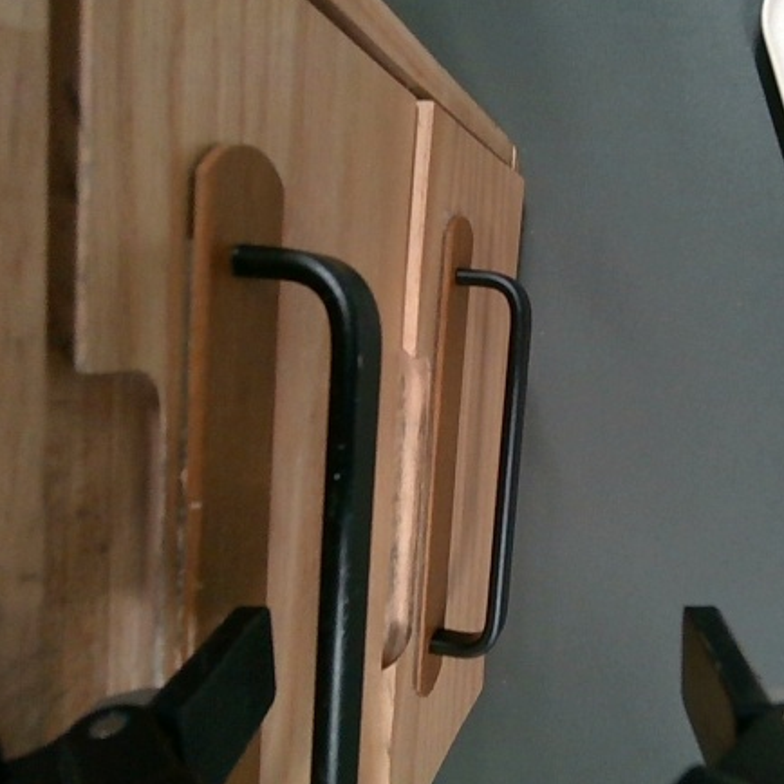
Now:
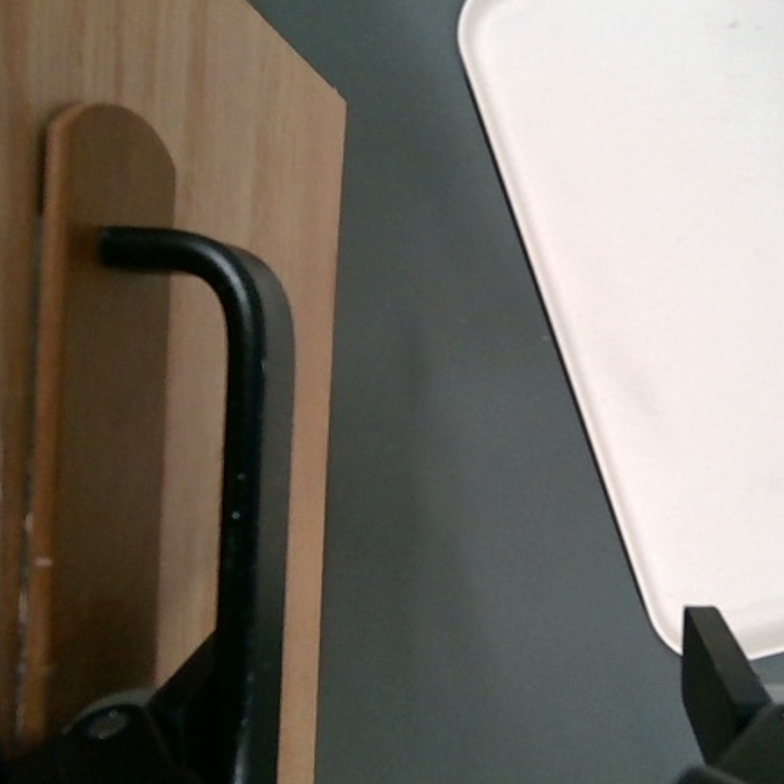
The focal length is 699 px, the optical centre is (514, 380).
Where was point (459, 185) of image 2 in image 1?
[749, 167]
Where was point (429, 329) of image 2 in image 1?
[708, 310]
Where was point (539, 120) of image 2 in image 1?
out of view
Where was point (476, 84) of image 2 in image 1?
[775, 64]
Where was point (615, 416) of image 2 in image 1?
out of view
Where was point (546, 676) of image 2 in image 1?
out of view
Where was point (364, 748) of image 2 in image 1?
[616, 704]
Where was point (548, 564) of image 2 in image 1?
out of view
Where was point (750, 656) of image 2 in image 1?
out of view
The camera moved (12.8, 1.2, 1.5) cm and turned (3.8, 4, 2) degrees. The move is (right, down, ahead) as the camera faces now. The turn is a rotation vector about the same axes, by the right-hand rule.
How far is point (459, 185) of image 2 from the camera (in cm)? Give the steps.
Same point in image 1: (749, 167)
Lens distortion: small
With the camera's turn undone = (749, 167) rotated by (-3.8, -4, -2) degrees = (686, 214)
Shift in x = 686 - 459 = 227 px
Pixels from centre = 686 - 514 = 172 px
Depth = (focal length * move right - pixels from centre * move ahead) / shift = (699 * 12.8 - 172 * 1.5) / 227 = (8947.2 - 258) / 227 = 8689.2 / 227 = 38.3 cm
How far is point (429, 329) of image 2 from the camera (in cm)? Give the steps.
Same point in image 1: (708, 310)
Lens distortion: small
With the camera's turn undone = (708, 310) rotated by (-3.8, -4, -2) degrees = (654, 352)
Shift in x = 654 - 429 = 225 px
Pixels from centre = 654 - 514 = 140 px
Depth = (focal length * move right - pixels from centre * move ahead) / shift = (699 * 12.8 - 140 * 1.5) / 225 = (8947.2 - 210) / 225 = 8737.2 / 225 = 38.8 cm
